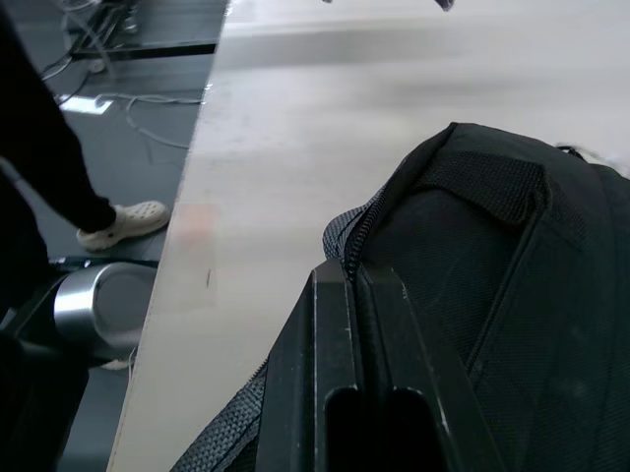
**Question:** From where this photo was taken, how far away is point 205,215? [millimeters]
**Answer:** 254

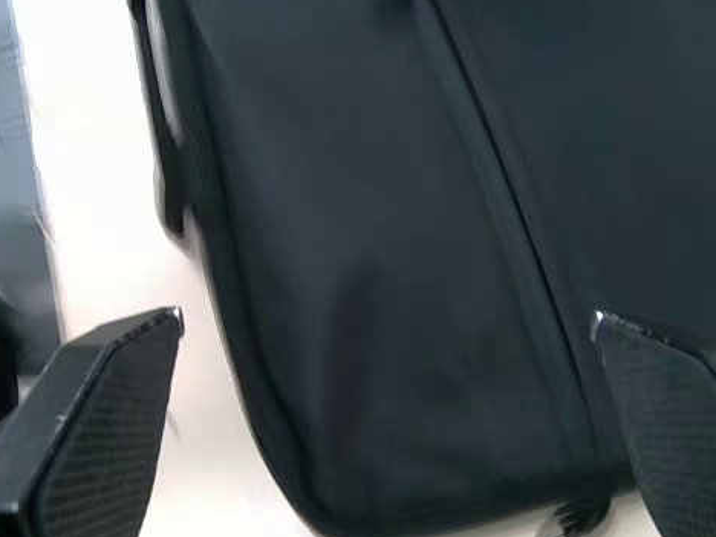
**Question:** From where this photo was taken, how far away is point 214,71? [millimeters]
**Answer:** 222

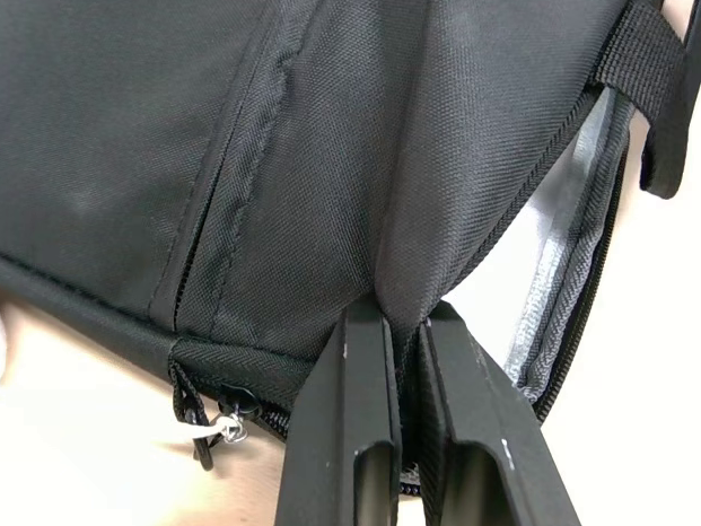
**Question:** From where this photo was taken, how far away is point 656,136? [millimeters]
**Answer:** 113

